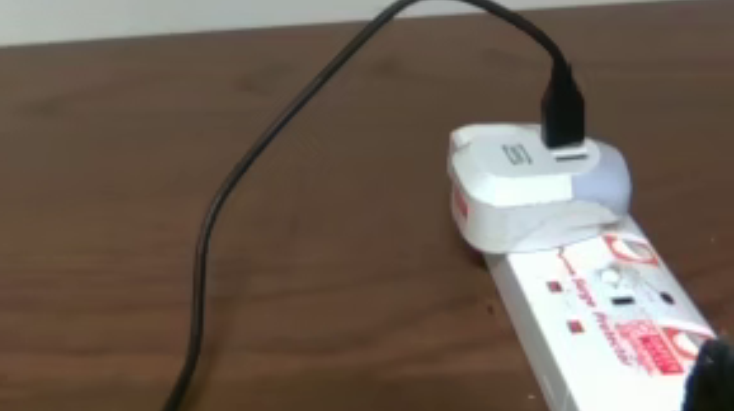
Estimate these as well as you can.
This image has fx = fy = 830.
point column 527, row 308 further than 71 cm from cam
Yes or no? No.
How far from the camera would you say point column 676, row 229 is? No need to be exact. In this image, the depth of point column 676, row 229 is roughly 42 cm.
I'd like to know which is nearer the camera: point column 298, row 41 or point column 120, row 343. Looking at point column 298, row 41 and point column 120, row 343, the camera sits closer to point column 120, row 343.
